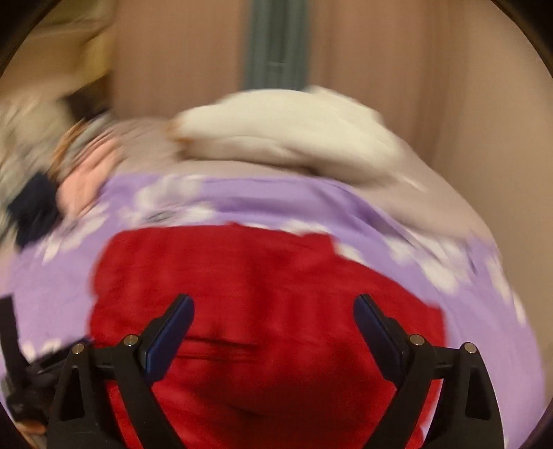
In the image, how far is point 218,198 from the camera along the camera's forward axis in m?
0.424

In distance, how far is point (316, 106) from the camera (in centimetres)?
40.9

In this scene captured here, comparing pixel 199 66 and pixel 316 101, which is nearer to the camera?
pixel 316 101

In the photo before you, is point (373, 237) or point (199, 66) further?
point (199, 66)

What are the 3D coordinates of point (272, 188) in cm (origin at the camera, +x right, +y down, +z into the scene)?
(-0.4, -10.4, 41.6)

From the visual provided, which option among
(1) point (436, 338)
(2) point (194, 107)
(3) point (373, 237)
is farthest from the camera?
(2) point (194, 107)

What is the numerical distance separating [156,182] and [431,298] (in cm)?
63.5

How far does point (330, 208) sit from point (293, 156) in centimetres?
13.8

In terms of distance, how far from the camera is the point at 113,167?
483 millimetres

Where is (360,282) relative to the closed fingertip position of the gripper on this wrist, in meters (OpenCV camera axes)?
(0.110, 0.017, 0.128)

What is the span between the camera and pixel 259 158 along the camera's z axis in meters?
0.457

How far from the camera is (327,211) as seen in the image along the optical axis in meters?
0.414

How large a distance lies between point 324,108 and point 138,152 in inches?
25.26

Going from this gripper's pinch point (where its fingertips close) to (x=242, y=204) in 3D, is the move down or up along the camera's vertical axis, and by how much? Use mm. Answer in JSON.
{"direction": "up", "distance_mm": 111}

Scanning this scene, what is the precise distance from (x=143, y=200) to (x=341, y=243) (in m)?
0.464

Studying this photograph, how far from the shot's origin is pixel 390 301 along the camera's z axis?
0.773 feet

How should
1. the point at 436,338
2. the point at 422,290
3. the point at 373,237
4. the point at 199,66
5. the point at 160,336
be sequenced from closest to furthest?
the point at 160,336
the point at 436,338
the point at 422,290
the point at 373,237
the point at 199,66

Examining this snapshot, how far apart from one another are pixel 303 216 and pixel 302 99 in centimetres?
28.3

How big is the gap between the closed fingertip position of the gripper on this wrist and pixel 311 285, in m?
0.129

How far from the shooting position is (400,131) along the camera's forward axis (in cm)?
97.6

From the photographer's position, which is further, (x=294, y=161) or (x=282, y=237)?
(x=294, y=161)

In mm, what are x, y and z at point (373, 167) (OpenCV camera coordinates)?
(217, -163, 415)

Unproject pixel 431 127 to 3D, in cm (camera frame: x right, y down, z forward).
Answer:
(96.4, -69.7, 90.5)

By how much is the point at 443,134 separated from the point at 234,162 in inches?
52.82

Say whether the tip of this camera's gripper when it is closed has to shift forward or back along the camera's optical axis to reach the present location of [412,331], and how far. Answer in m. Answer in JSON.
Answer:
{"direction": "forward", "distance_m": 0.075}

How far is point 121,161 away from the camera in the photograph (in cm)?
52.6

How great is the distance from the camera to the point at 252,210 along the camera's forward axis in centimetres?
42.4
